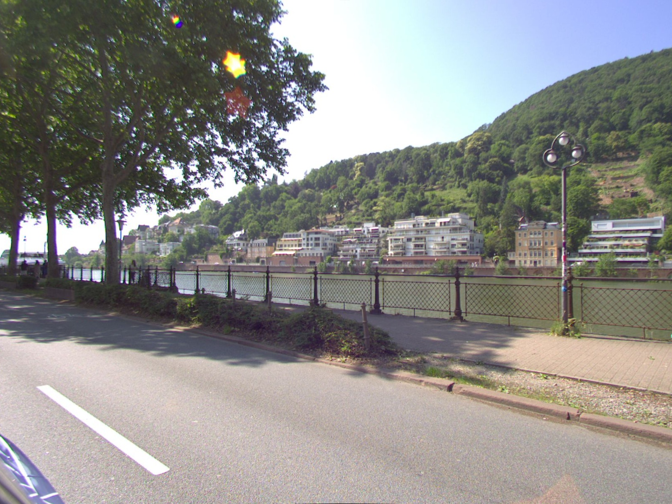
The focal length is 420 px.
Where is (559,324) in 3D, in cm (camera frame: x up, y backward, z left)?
(-139, -815, -441)

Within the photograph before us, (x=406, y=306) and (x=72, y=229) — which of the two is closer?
(x=406, y=306)

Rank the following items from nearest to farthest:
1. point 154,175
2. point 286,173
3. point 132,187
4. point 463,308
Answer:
point 463,308 < point 286,173 < point 154,175 < point 132,187

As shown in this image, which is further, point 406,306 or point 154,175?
point 154,175

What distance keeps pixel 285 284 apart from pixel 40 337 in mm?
7241

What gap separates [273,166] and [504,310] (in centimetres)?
1610

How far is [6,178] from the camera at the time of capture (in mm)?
32363

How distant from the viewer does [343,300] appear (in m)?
12.7

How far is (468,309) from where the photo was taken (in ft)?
32.5

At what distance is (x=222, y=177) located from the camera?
25575 millimetres

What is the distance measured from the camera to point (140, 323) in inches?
447

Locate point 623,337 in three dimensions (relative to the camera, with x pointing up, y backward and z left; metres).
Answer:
(-1.56, -7.77, -5.43)

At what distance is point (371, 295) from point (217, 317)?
4.33 m

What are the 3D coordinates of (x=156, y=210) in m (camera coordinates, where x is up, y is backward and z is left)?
(3.17, -33.03, 13.92)

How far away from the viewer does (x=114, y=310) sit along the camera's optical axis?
13.7 meters

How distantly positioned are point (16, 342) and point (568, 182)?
35.9 feet

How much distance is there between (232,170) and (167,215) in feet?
41.3

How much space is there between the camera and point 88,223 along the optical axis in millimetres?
41814

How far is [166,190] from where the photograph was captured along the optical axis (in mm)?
29604

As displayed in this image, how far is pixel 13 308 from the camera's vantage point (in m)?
14.7

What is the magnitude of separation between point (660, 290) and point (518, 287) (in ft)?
8.35

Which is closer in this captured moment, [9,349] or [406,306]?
[9,349]

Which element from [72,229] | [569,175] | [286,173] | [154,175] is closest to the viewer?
[569,175]
